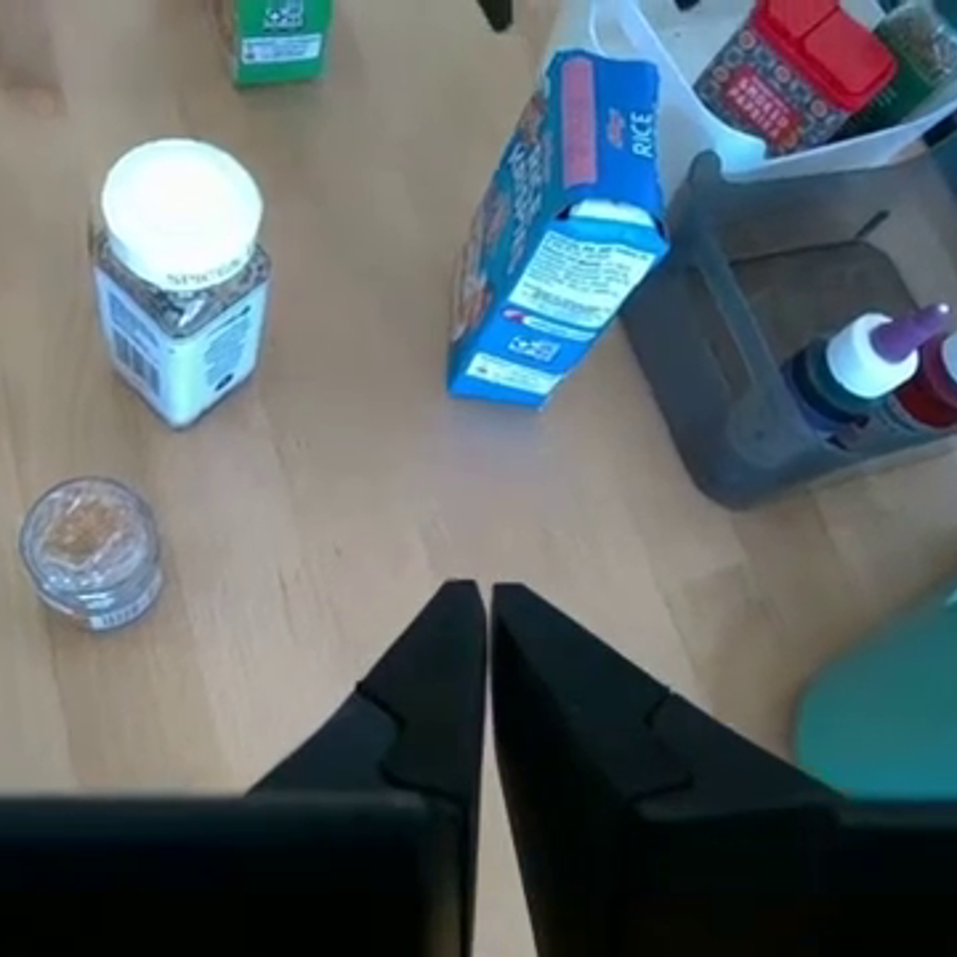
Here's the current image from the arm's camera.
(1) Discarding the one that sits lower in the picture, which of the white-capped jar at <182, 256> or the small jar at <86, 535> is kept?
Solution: The white-capped jar
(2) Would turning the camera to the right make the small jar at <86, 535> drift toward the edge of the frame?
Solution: Yes
